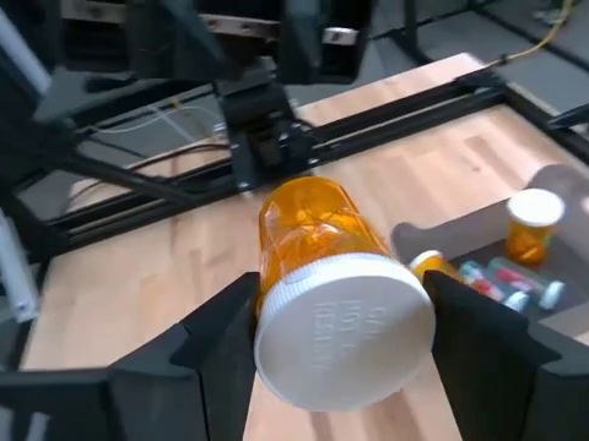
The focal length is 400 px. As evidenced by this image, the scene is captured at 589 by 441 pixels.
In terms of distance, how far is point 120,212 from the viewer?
0.630 meters

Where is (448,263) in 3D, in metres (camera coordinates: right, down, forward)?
(0.159, 0.045, 0.402)

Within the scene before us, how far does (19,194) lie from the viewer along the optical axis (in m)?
0.556

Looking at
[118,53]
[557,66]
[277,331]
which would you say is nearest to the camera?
[277,331]

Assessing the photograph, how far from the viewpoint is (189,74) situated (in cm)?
22.5

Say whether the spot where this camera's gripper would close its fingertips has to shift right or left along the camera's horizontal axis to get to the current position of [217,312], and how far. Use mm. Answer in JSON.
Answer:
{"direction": "left", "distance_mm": 30}

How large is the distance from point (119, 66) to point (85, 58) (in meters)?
0.017

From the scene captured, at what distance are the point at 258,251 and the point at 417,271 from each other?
0.710 feet

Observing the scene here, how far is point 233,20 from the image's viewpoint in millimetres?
214

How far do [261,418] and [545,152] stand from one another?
47.7 centimetres

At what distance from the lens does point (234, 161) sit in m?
0.618

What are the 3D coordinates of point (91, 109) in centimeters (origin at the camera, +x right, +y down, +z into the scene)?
(-42.1, -23.1, 83.6)

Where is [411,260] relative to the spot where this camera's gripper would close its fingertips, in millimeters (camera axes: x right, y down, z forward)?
(99, 21, 275)

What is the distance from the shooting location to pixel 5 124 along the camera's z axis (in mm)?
495

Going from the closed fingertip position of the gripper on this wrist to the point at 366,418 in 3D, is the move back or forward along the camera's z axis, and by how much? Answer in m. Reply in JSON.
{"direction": "forward", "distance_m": 0.237}

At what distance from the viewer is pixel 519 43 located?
2.365m

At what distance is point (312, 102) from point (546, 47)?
89.57 inches

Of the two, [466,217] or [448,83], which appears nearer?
[466,217]

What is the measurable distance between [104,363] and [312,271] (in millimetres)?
453

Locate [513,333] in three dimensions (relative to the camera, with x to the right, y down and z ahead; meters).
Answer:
(0.038, 0.020, 0.067)

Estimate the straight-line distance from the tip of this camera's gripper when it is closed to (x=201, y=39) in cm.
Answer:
16.5

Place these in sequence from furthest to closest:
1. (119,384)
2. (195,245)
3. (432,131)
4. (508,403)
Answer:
(432,131), (195,245), (508,403), (119,384)

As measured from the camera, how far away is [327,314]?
86mm

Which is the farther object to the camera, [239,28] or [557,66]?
[557,66]

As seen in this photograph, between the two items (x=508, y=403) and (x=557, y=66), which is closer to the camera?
(x=508, y=403)

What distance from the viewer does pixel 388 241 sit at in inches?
18.66

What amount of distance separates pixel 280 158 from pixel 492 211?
302mm
